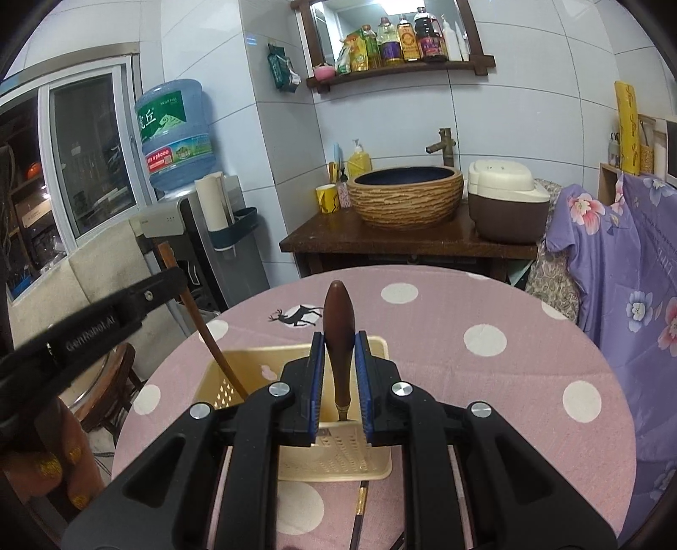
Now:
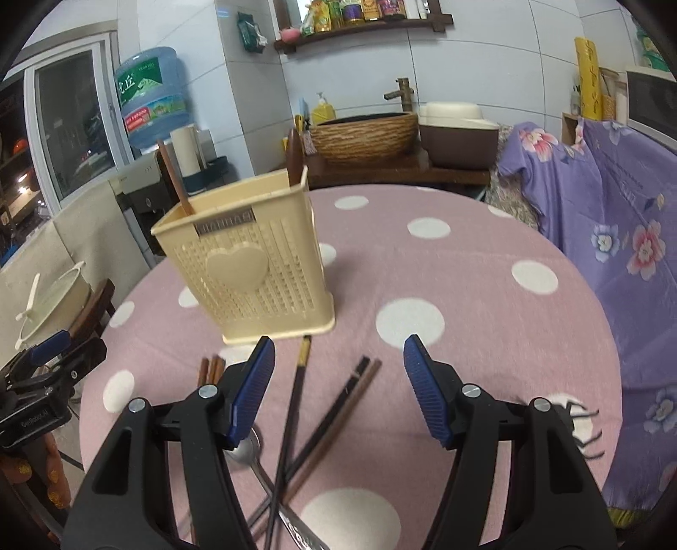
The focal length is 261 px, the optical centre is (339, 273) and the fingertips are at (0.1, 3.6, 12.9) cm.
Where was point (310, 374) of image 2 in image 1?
[367, 521]
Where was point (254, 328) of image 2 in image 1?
[307, 474]
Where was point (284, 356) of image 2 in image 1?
[341, 501]
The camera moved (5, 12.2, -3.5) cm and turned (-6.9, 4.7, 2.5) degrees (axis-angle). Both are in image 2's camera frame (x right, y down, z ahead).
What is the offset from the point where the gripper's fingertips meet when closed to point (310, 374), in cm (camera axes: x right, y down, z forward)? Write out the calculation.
Match in image 1: (367, 521)
Lens distortion: too large to triangulate
Depth ~ 22.8 cm
Right of the camera ~ -2.7 cm
Down from the camera ~ 9.4 cm
Offset = (right, down, depth) - fingertips = (-2.7, 9.4, 22.8) - (0.1, 3.6, 12.9) = (-2.8, 5.8, 9.9) cm
Between the fingers? no
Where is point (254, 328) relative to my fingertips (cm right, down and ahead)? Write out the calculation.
Match in image 1: (307, 474)
Lens distortion: too large to triangulate
Depth ~ 26.1 cm
Right of the camera ~ -9.0 cm
Down from the camera ~ 5.8 cm
Offset = (right, down, depth) - fingertips = (-9.0, 5.8, 26.1) - (0.1, 3.6, 12.9) = (-9.1, 2.2, 13.2) cm
Between the fingers? no
